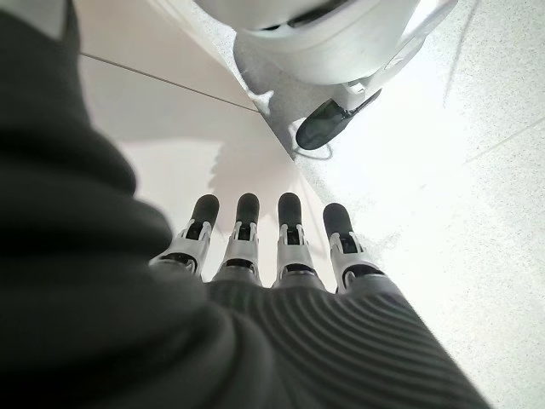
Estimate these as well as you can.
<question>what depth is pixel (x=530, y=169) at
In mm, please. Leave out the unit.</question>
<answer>433</answer>
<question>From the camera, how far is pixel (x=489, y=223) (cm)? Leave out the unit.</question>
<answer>47</answer>
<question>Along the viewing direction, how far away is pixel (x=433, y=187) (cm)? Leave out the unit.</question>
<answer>49</answer>
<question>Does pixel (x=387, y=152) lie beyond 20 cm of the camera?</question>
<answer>Yes.</answer>
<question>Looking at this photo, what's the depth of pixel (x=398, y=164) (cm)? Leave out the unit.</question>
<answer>50</answer>
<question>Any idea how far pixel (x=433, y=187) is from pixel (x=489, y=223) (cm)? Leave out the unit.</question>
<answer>12</answer>
